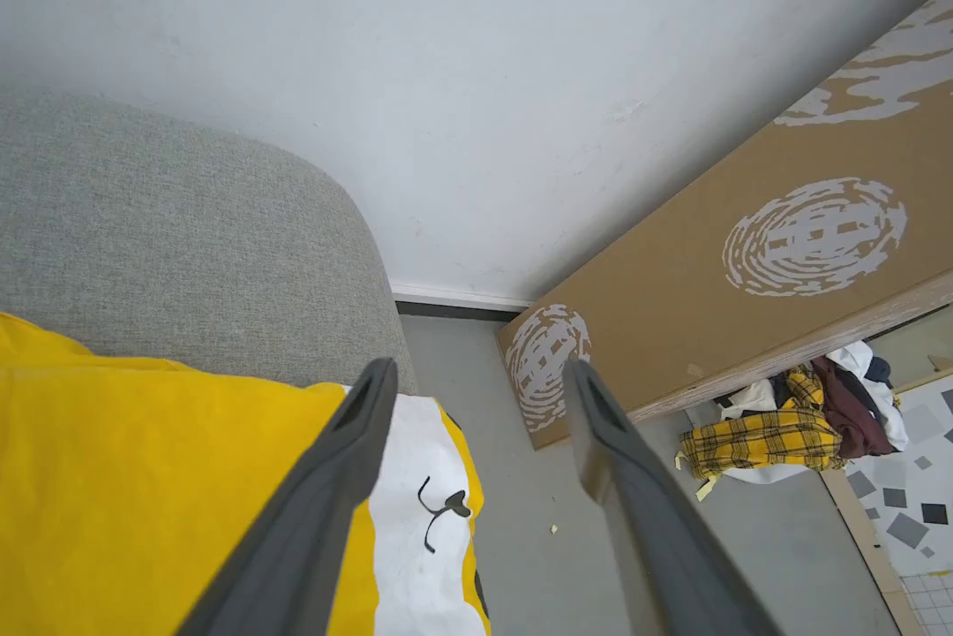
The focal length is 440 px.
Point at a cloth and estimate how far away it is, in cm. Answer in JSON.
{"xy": [787, 435], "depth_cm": 81.8}
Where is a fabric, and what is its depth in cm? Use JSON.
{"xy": [128, 226], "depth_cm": 22.3}
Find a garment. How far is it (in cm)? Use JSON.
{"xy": [881, 394], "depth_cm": 83.7}
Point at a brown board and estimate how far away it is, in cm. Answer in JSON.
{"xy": [877, 200], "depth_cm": 42.3}
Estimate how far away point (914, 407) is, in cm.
113.9
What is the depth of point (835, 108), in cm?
46.4
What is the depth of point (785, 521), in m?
1.073
